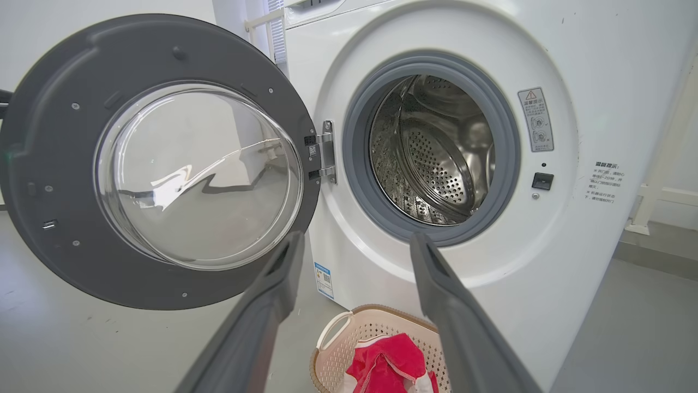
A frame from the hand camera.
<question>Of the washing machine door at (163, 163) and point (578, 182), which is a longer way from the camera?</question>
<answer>The washing machine door at (163, 163)</answer>
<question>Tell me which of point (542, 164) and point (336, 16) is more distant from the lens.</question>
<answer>Point (336, 16)</answer>
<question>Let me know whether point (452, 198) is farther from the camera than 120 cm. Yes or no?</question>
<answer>No</answer>
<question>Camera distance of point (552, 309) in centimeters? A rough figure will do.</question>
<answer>37 cm</answer>
